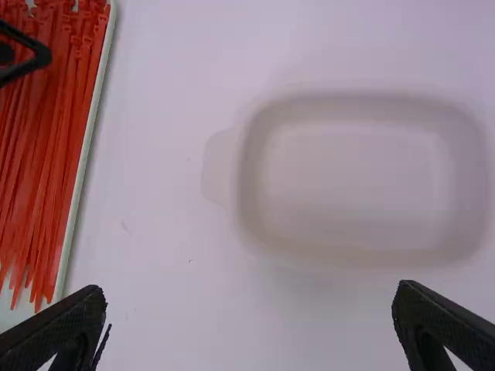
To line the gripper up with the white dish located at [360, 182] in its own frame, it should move 9.5 cm right and 3.6 cm down.
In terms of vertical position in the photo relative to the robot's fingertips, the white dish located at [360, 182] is further up.
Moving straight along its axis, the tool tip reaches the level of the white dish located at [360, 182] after 16.8 cm.
